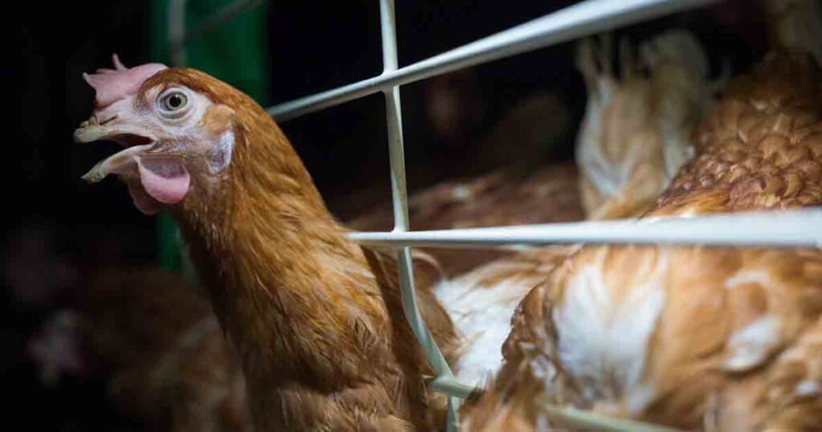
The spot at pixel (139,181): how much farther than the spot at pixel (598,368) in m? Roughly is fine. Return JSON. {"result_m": 0.08}
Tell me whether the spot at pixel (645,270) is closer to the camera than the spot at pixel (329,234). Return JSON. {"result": true}
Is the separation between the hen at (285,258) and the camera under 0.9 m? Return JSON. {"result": true}
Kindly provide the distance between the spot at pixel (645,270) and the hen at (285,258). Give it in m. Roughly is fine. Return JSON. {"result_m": 0.15}
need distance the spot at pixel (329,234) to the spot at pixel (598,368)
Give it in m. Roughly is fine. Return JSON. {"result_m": 0.14}
